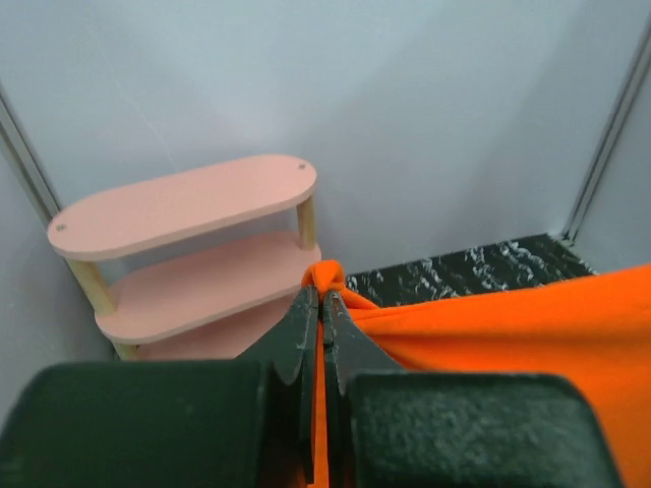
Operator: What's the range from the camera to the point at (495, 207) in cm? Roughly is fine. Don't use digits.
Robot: ninety-nine centimetres
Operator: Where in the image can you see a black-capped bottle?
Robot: no black-capped bottle in view
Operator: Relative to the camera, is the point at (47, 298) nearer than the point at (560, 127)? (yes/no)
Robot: yes
